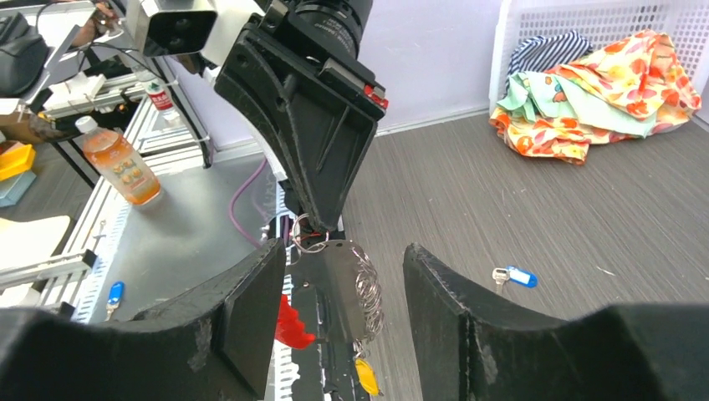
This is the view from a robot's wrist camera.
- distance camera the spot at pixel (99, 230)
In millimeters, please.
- The depth is 771 millimeters.
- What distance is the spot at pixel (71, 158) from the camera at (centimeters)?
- Approximately 154.4 centimeters.
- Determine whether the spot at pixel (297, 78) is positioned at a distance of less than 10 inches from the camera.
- yes
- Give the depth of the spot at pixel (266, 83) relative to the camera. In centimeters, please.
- Somewhere near 21.1 centimeters.
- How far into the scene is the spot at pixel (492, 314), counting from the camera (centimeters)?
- I'd say 7.3 centimeters.
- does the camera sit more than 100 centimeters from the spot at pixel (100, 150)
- no
